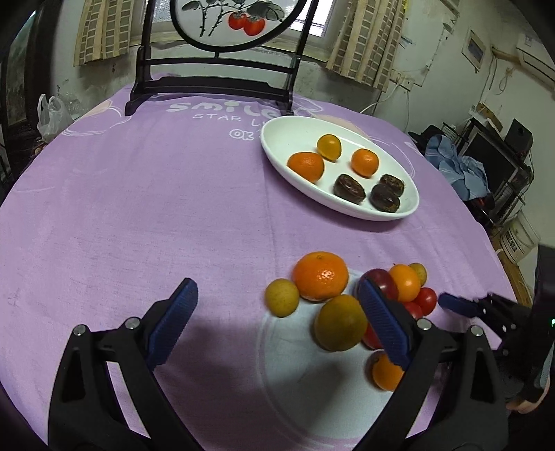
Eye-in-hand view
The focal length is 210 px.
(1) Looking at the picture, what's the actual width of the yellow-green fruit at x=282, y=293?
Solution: About 2.4 centimeters, judging by the image.
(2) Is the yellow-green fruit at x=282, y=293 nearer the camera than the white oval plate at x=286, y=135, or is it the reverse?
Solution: It looks like the yellow-green fruit is nearer.
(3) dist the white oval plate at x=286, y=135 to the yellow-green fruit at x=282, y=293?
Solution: About 26.0 centimeters, straight-line.
